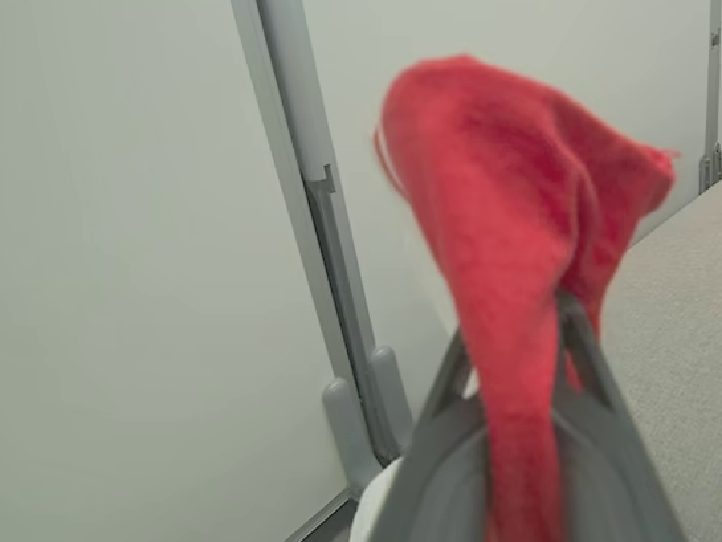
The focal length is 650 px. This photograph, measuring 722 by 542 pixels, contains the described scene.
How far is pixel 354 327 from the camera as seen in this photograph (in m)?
0.866

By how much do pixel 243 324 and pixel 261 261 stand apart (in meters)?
0.071

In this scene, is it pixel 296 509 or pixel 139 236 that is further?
pixel 296 509

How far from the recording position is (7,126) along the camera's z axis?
1.918 feet

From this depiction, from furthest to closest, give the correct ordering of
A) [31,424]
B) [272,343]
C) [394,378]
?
[394,378] → [272,343] → [31,424]

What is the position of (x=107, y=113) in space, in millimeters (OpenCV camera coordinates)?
(-211, -137, 627)

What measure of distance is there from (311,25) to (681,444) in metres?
0.558

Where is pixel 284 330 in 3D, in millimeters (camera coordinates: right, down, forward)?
(-83, 69, 795)

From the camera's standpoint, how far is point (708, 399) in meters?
0.468

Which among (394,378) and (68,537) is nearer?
(68,537)

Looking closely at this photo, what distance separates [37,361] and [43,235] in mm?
110

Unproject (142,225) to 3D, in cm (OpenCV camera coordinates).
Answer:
(-19.5, -4.2, 66.8)

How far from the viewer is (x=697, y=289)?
0.607 metres

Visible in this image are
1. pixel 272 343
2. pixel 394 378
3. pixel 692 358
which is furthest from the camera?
pixel 394 378

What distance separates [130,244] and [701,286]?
0.557 metres

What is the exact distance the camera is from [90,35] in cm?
60.2

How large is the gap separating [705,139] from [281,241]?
43.54 inches

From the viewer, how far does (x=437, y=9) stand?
0.812 metres

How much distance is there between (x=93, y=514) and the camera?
704 mm

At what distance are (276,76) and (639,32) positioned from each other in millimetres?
738

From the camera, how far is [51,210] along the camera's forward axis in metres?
0.619

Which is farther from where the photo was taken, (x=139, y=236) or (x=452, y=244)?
(x=139, y=236)

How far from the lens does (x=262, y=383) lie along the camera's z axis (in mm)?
794
